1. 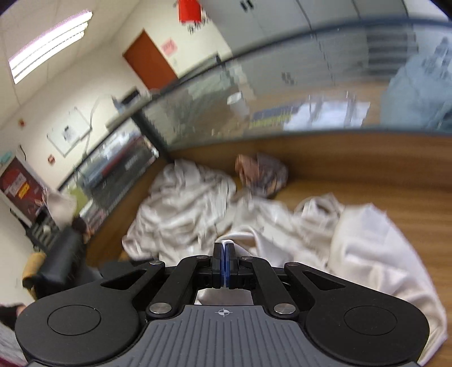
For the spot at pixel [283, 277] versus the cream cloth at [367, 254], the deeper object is the cream cloth at [367, 254].
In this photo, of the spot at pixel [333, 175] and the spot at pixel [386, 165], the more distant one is the spot at pixel [333, 175].
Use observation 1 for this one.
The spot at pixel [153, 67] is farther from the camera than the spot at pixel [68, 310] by 296.7 centimeters.
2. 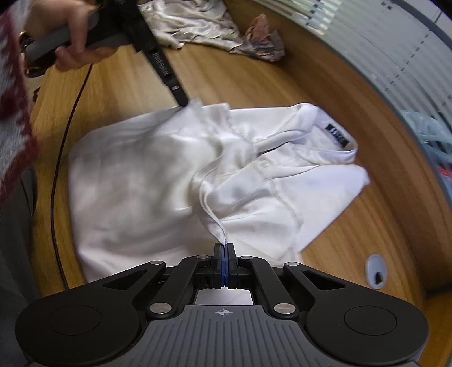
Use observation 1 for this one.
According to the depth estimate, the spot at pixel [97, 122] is 303.5 centimeters from the camera.
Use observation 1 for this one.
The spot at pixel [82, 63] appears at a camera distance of 258.5 centimeters.
